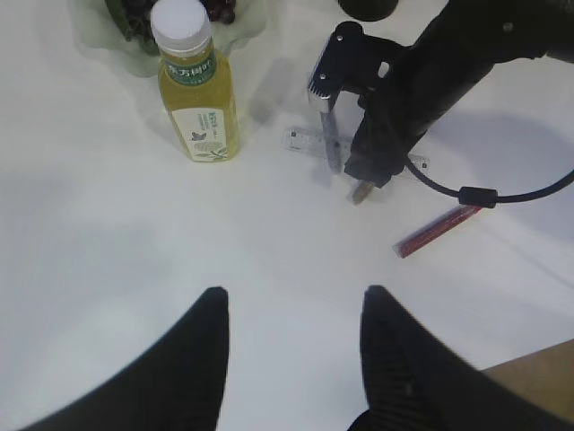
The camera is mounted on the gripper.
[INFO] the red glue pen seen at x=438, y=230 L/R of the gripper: right
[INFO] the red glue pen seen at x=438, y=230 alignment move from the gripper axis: right by 15.7 centimetres, down by 12.7 centimetres
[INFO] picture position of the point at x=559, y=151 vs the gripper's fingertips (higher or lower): higher
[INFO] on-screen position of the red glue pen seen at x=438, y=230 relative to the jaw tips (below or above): above
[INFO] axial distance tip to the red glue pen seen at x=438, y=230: 33.1 centimetres
